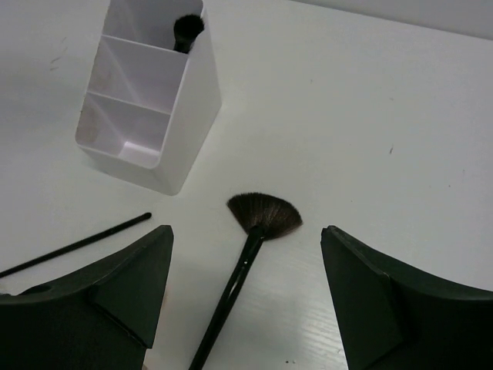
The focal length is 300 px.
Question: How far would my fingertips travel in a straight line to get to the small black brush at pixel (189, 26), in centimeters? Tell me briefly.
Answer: roughly 18.1 centimeters

